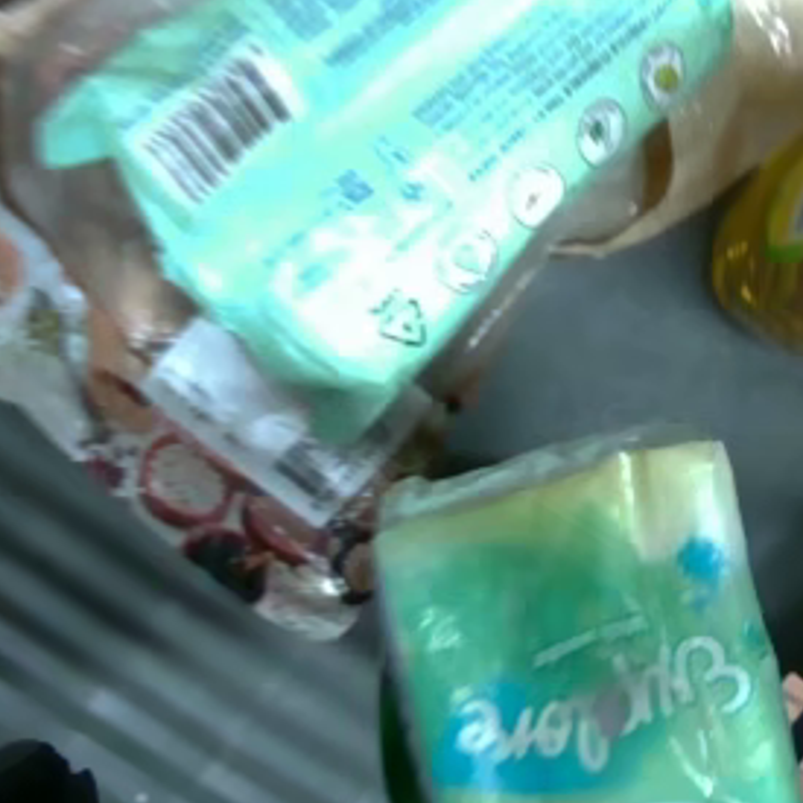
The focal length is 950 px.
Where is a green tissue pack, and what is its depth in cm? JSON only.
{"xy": [585, 708], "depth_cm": 13.2}
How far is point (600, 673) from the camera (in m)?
0.132
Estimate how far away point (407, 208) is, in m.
0.176
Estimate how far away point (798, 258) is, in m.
0.191
